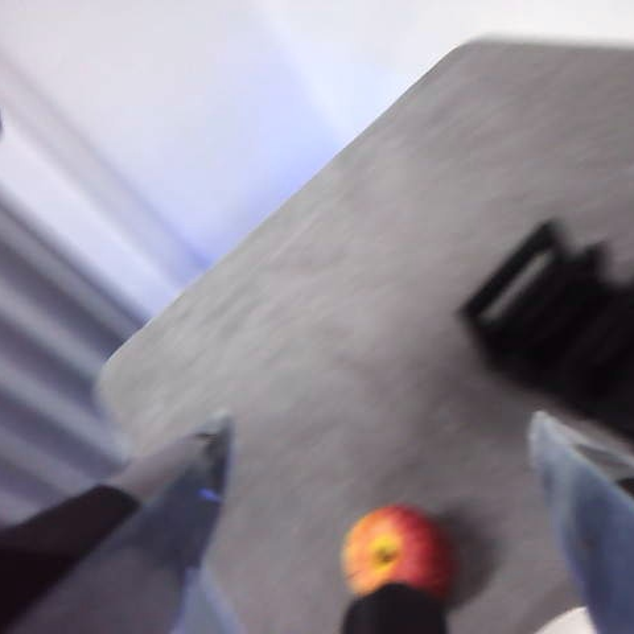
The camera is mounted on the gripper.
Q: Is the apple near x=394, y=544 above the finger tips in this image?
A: No.
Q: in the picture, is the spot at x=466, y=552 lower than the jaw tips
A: Yes.
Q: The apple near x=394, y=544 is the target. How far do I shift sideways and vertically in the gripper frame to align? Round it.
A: Right 1 centimetre, then down 21 centimetres.
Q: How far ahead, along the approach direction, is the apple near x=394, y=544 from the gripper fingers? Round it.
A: Approximately 20 centimetres.
